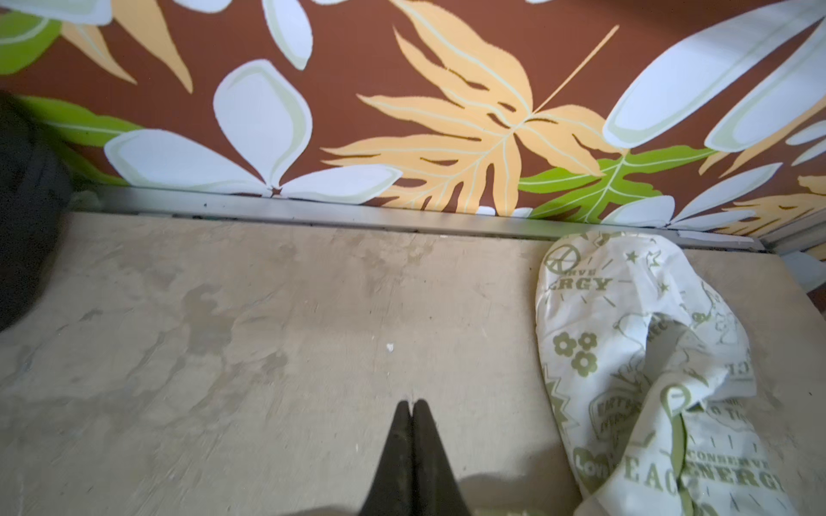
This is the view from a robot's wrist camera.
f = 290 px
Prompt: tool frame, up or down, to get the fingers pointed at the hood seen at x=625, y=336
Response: Down.

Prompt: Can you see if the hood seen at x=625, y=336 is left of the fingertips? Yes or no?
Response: No.

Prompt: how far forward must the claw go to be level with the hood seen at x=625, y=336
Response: About 9.8cm.

